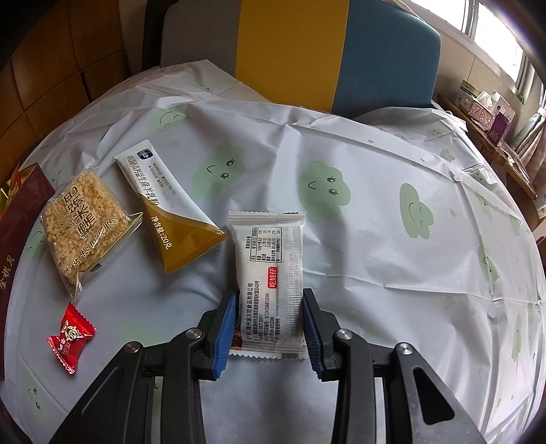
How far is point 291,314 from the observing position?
0.108 m

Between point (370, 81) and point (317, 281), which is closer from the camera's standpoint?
point (317, 281)

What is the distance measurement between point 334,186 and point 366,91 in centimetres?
66.3

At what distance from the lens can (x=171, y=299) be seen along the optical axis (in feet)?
0.374

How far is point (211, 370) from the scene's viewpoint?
0.203 feet

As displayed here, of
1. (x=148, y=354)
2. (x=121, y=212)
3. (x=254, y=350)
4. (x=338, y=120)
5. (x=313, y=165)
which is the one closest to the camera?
(x=148, y=354)

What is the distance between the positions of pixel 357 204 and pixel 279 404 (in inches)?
6.09

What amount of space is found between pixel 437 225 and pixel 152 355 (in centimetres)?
24.0

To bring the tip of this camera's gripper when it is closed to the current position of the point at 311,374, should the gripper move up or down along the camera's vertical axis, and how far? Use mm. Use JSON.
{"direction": "down", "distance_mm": 39}

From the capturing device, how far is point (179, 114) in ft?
0.733

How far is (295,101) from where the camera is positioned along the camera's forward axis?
0.645 meters

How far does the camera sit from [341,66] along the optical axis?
50.2cm

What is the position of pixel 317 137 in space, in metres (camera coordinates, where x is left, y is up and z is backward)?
(-0.054, 0.111, -0.207)

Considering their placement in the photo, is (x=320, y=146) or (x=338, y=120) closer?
(x=320, y=146)

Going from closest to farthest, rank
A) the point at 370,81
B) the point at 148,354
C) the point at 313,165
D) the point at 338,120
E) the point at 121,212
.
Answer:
the point at 148,354 → the point at 121,212 → the point at 313,165 → the point at 338,120 → the point at 370,81

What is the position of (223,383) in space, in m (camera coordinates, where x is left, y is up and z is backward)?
(0.024, -0.078, -0.092)

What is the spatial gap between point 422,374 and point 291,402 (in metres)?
0.070

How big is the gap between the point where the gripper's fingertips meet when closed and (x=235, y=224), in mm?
51

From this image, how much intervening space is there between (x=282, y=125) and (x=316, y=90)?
1.861ft

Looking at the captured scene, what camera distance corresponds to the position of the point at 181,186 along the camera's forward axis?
161 mm

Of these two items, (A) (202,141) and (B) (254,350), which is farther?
(A) (202,141)

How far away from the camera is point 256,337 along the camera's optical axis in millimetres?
106

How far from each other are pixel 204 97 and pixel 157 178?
1.169 ft

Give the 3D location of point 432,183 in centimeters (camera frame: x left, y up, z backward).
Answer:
(-19.8, 6.6, -18.9)

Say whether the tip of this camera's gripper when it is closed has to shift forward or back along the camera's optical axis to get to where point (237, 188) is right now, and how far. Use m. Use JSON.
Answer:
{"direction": "forward", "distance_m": 0.031}

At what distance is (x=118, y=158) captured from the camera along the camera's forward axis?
17.1cm

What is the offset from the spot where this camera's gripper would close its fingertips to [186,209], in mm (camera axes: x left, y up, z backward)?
(59, 57, -9)
